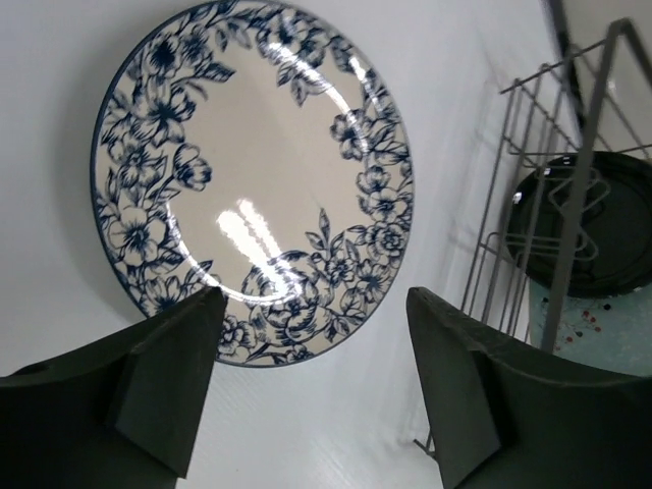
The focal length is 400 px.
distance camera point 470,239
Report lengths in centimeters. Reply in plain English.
The camera is separated from point 470,239 by 39.2 cm.
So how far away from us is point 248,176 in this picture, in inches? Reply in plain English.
From where the picture was taken, point 248,176 is about 9.5 in away.
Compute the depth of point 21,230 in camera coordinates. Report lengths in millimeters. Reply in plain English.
Along the camera's viewing axis, point 21,230 is 180 mm out.
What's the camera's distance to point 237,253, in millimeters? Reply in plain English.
The estimated depth of point 237,253 from the camera is 239 mm.
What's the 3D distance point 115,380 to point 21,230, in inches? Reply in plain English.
In the real scene, point 115,380 and point 21,230 are separated by 5.8 in, point to point.
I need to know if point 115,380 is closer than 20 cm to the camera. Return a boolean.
True
